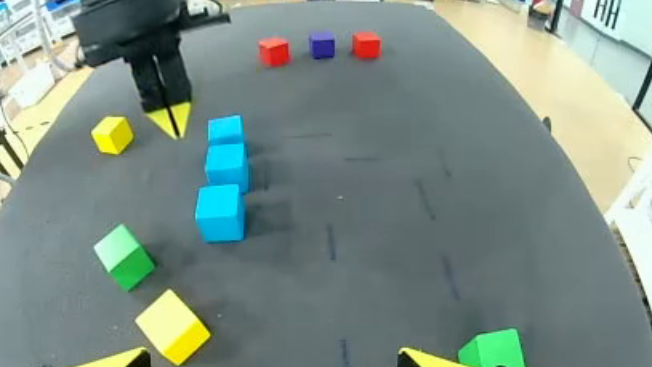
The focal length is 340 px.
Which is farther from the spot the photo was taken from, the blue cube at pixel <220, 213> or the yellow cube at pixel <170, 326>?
the blue cube
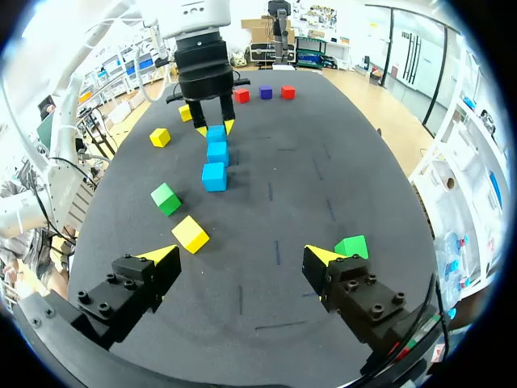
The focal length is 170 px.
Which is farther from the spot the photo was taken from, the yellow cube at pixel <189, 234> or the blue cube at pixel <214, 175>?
the blue cube
